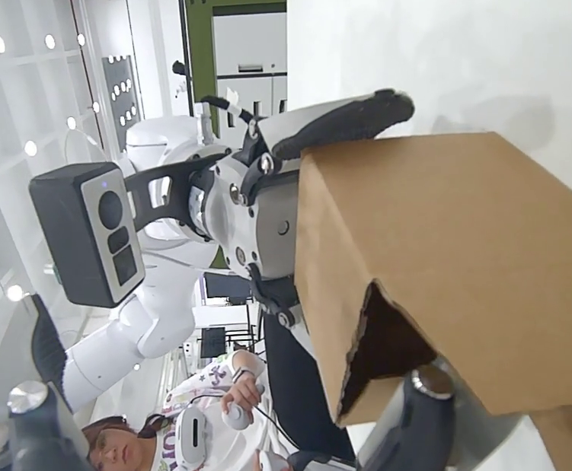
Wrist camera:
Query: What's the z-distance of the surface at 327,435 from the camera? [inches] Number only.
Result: 30.3
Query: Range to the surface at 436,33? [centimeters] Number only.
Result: 19.5
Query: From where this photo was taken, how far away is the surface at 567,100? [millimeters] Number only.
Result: 126
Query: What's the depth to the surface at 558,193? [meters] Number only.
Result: 0.125
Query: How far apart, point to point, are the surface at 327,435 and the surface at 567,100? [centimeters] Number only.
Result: 80.5
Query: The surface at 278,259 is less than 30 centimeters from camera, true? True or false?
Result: True
